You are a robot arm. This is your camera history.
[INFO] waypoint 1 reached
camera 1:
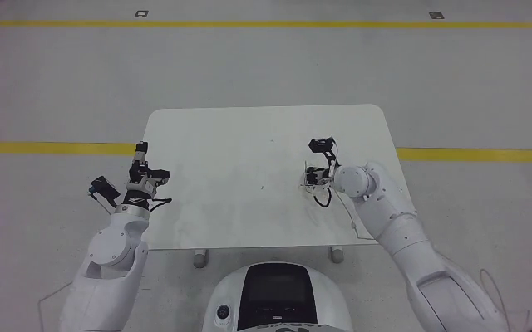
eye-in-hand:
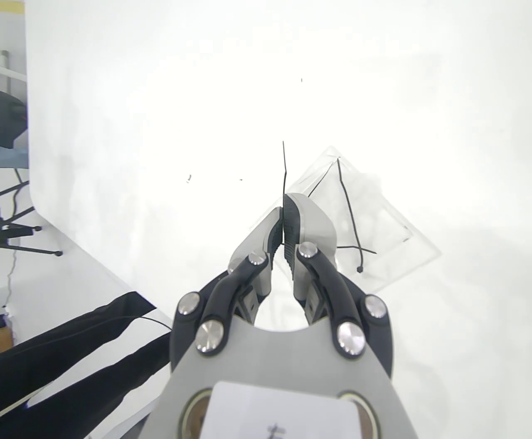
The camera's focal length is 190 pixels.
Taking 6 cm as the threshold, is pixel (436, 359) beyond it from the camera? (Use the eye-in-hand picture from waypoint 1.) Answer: yes
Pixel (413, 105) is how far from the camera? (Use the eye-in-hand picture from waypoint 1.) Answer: 13.6 cm
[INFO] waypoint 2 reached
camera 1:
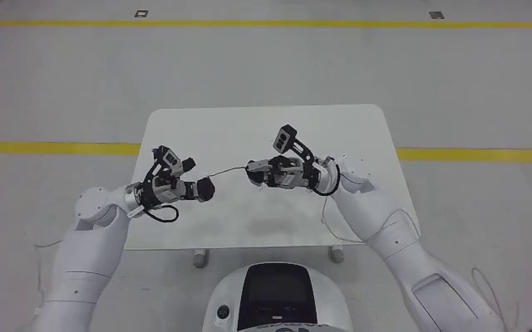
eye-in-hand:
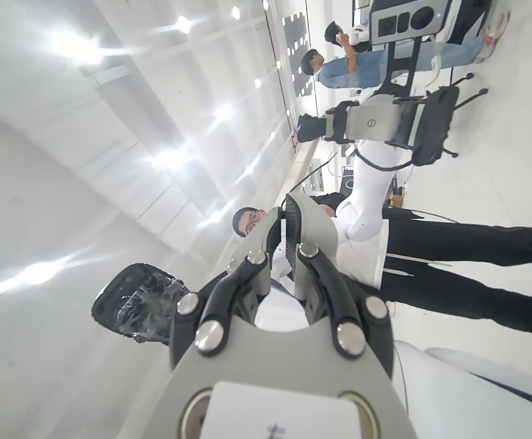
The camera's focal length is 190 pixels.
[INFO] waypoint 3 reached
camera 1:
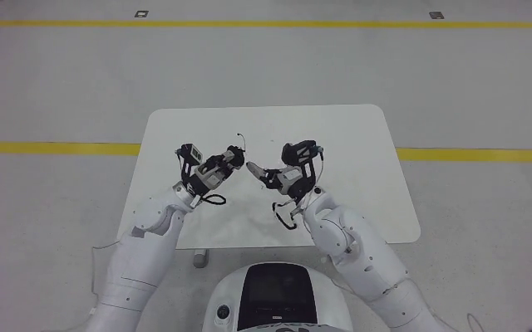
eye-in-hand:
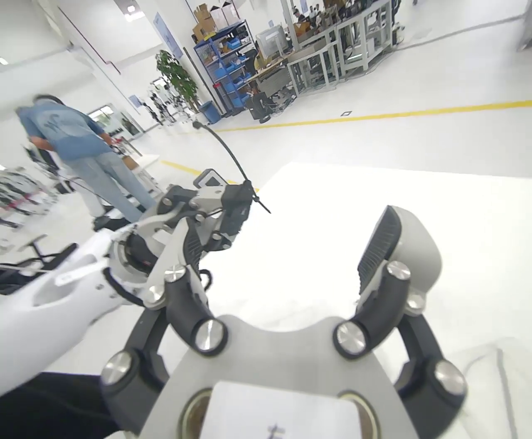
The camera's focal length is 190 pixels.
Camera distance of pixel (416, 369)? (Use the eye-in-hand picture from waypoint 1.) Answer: 15.2 cm
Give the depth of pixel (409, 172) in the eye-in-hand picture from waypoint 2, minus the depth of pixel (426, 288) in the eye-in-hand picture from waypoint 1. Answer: 346.2 cm
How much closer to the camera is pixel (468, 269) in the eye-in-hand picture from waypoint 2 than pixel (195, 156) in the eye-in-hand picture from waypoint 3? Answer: 233.9 cm
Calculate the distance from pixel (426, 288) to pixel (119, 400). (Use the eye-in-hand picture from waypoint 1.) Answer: 117.4 cm
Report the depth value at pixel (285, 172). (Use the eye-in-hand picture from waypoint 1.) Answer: 18.0 cm
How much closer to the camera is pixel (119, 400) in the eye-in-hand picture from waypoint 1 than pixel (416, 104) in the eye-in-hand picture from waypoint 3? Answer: 129.0 cm
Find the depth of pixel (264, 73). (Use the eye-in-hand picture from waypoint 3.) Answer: 378.5 cm
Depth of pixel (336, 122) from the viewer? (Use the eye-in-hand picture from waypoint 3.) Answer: 249.3 cm
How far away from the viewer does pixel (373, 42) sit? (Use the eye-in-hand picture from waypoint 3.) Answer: 324.2 cm
